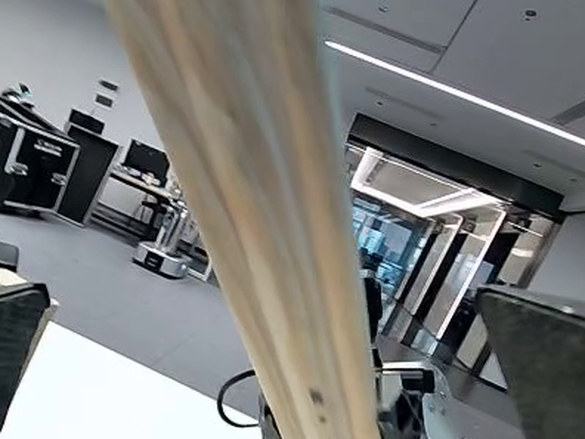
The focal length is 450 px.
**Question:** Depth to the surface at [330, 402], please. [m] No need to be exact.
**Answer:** approx. 0.12 metres

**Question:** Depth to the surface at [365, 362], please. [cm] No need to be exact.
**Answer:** approx. 12 centimetres

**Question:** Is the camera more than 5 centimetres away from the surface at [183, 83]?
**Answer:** yes

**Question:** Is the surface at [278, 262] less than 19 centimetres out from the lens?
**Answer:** yes

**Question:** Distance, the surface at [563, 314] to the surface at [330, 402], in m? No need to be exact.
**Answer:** approx. 0.07 metres

